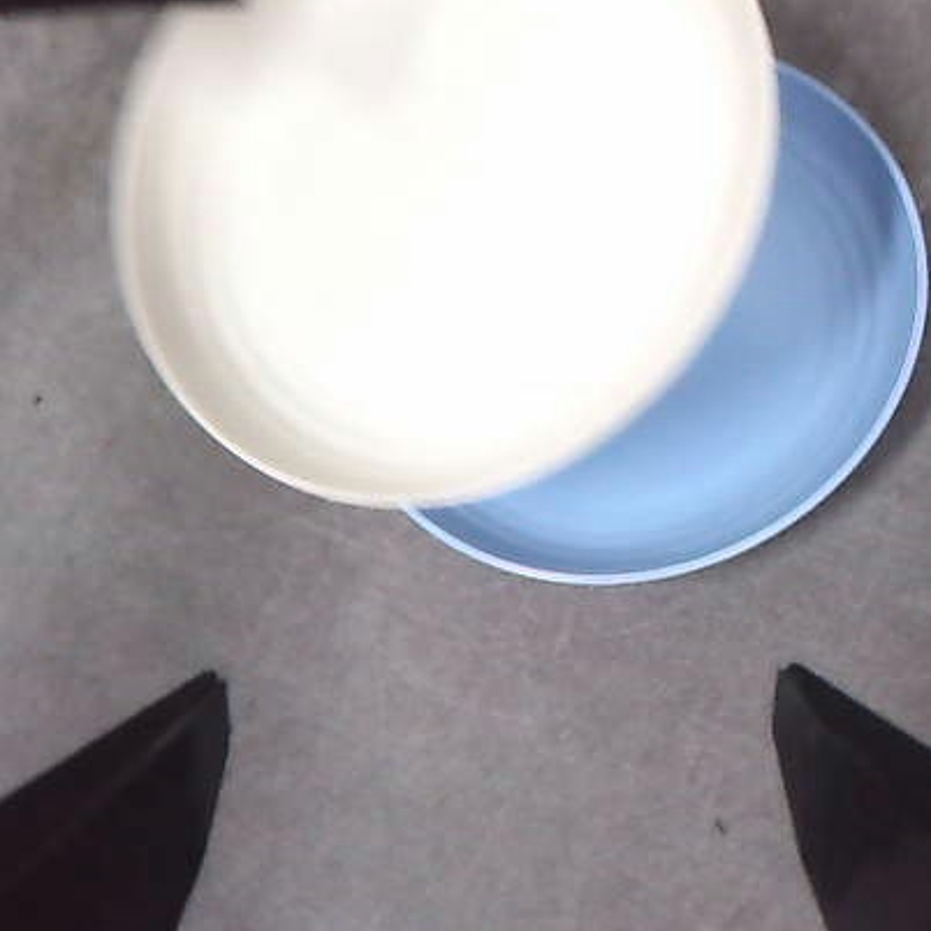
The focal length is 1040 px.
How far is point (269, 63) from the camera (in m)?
0.315
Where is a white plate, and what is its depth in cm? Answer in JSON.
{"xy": [443, 191], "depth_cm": 30.5}
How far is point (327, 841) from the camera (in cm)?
34.0
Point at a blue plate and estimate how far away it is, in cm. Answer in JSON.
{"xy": [783, 404], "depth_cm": 34.3}
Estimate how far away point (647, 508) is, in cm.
34.4
